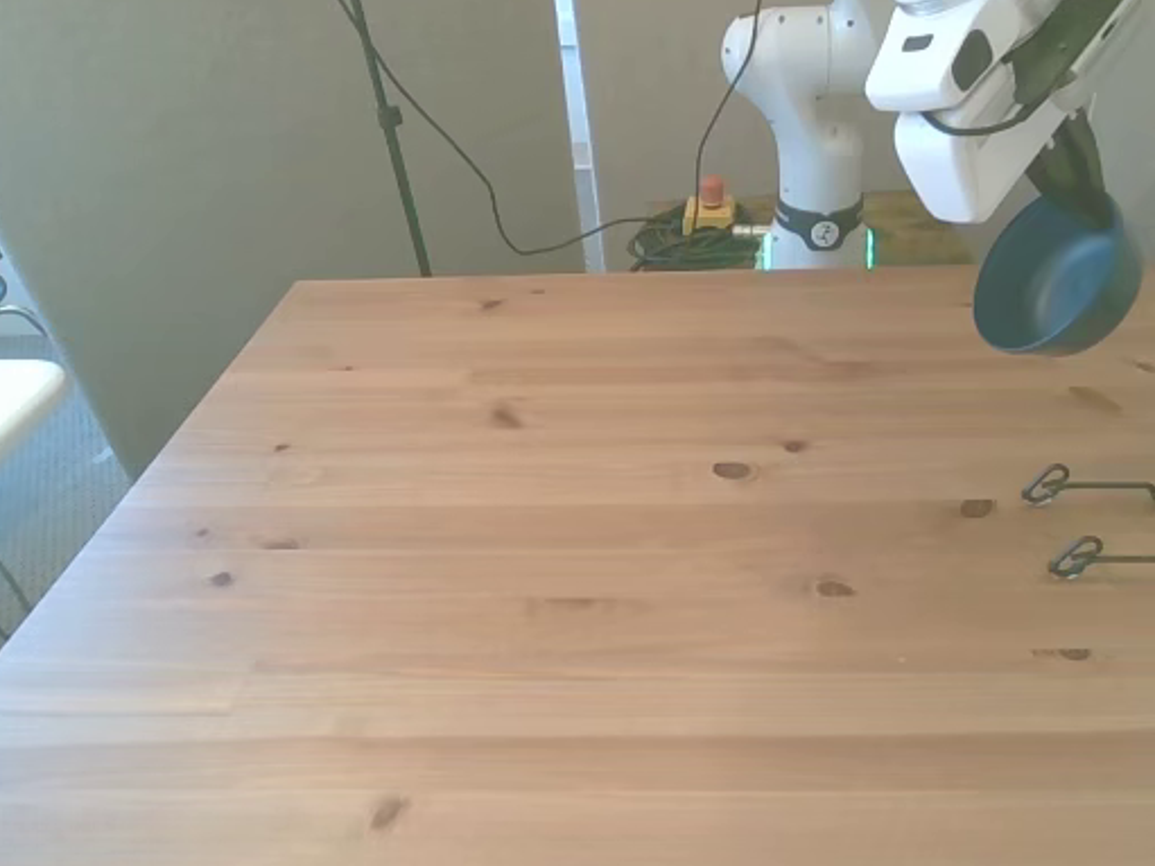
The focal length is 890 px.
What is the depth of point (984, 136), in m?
0.52
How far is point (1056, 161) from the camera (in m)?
0.57
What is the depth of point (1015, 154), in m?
0.54
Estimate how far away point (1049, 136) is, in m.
0.56
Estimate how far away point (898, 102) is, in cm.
50.8
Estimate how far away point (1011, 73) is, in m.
0.53
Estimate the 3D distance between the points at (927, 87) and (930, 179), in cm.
6.0
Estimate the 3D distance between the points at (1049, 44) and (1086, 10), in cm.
3.6
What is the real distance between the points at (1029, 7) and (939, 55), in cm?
5.6
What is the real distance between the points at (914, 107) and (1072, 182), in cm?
15.0
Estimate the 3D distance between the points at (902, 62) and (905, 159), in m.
0.06
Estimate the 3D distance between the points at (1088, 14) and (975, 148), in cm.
12.3
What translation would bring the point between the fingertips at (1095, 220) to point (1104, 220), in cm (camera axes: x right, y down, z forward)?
0.1, 0.2, -1.2
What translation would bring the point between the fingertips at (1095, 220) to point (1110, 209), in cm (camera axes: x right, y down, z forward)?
0.6, -0.6, -1.1
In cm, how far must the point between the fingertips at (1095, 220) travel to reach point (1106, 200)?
1.9
